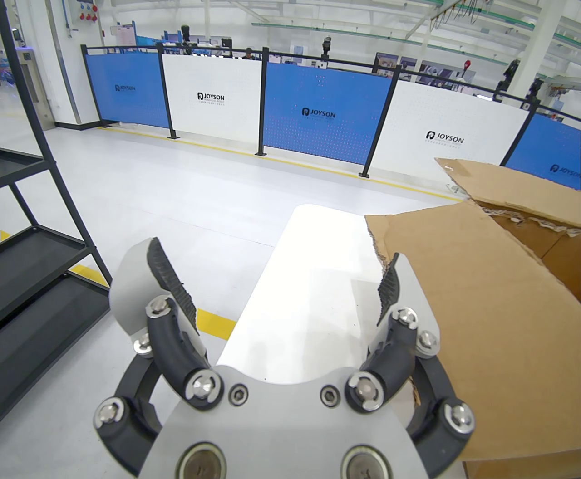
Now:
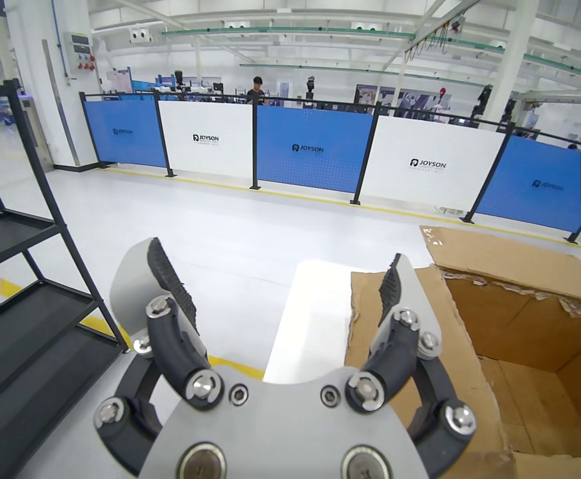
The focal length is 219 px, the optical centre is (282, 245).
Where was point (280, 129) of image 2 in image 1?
[290, 91]
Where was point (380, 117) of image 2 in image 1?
[399, 82]
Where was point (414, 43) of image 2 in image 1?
[441, 10]
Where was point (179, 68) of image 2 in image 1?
[187, 24]
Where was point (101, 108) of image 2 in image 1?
[103, 62]
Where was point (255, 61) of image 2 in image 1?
[268, 21]
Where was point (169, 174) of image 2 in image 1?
[172, 136]
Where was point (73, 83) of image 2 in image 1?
[74, 35]
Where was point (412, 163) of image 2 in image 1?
[428, 136]
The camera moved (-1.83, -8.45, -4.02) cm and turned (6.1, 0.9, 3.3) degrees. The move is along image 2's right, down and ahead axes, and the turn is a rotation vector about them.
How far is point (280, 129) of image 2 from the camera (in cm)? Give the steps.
In image 1: (290, 91)
Lens distortion: small
Without the rotation = (290, 91) rotated by (-6.1, -0.9, -3.3) degrees = (278, 123)
Disparity in y = 123 - 129 = -6 px, too small to triangulate
Estimated depth ≈ 274.1 cm
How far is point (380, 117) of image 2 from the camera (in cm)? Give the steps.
In image 1: (399, 82)
Lens distortion: too large to triangulate
Estimated depth ≈ 243.9 cm
